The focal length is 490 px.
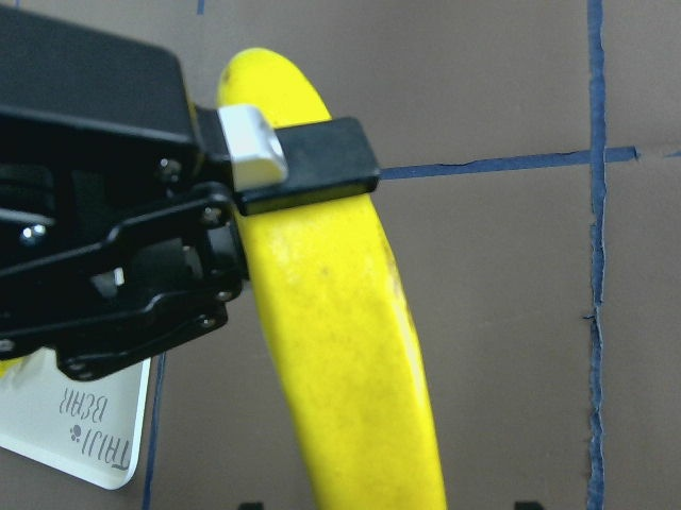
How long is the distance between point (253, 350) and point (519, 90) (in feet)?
1.03

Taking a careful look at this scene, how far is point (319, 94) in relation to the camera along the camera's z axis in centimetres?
46.1

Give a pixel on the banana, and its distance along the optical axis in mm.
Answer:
[341,350], 136 mm

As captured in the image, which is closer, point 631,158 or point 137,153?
point 137,153

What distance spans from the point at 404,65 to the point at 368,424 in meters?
0.36

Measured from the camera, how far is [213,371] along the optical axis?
47.2 centimetres

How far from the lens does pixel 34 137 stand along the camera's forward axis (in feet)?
0.36

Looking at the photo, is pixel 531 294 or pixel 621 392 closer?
pixel 621 392

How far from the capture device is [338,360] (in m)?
0.14

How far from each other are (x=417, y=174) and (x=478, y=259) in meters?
0.09

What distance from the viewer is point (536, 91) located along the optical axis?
0.37 m

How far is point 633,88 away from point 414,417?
12.31 inches

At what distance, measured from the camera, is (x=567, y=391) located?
0.33 meters

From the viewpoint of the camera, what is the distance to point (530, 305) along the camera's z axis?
347 mm

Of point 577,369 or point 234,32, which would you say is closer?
point 577,369

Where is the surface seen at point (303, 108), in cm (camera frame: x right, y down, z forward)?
(-1.2, -4.7, 16.1)

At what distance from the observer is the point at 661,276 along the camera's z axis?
1.028 ft

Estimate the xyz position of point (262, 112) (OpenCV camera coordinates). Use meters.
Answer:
(-0.025, -0.045, 0.156)
